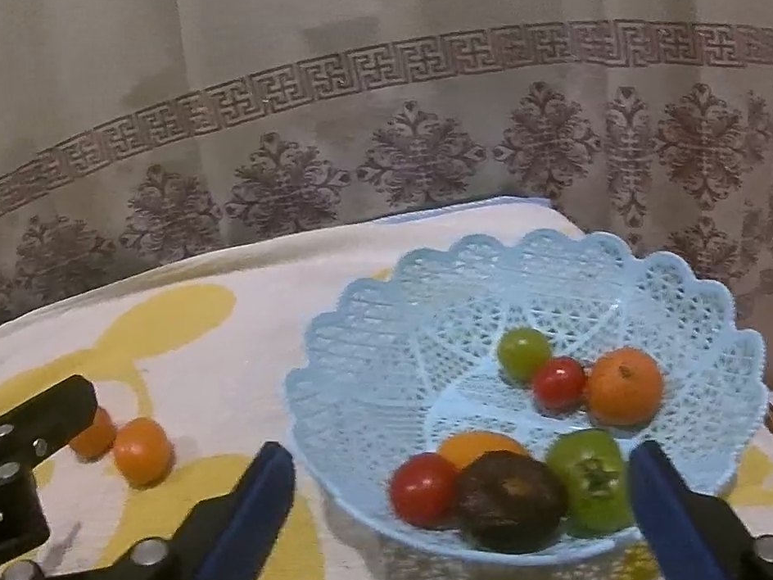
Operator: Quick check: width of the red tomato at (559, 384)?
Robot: 2.8cm
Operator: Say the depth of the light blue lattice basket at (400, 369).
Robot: 27.5cm
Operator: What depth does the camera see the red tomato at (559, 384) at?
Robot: 24.0cm
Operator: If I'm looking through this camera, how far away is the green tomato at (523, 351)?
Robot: 26.1cm
